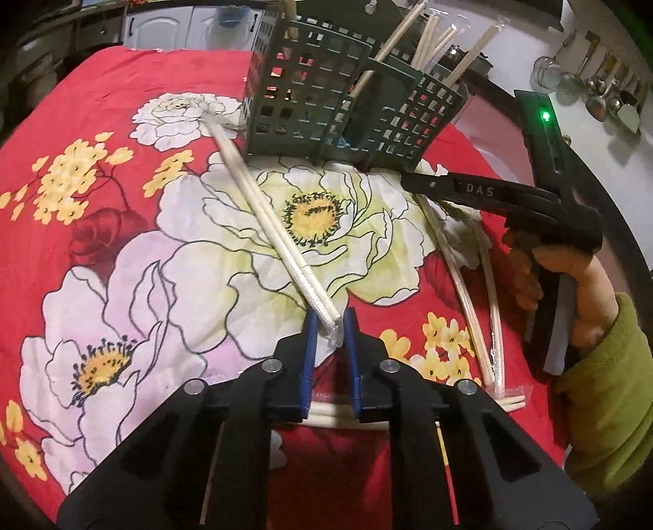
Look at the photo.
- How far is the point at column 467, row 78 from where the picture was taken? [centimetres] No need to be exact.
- About 42 centimetres.
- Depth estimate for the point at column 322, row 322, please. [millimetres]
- 115 millimetres or so.
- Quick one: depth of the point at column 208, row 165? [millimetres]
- About 149 millimetres from the camera.
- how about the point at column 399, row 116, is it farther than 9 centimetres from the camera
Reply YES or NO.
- YES
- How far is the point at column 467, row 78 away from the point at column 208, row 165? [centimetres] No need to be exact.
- ~63 centimetres
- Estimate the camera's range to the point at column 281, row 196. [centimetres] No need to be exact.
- The depth is 15 centimetres.
